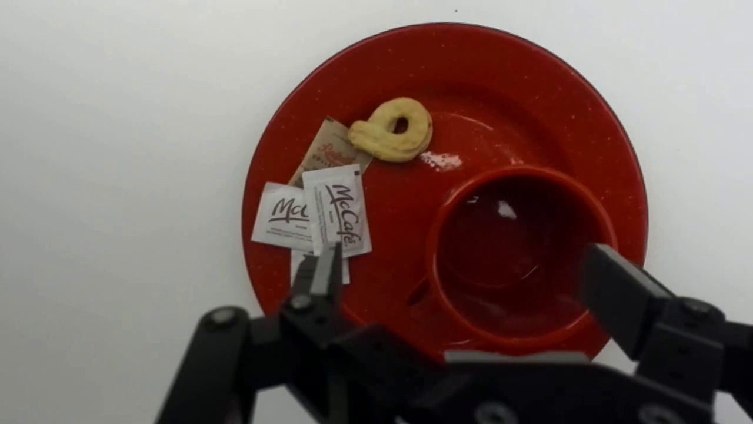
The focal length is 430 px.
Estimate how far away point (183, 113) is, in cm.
32.2
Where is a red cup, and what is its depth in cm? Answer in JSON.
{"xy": [521, 217], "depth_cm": 29.4}
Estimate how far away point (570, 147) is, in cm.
27.3
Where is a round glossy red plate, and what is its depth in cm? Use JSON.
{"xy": [519, 111], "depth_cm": 28.0}
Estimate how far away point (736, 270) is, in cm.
28.6
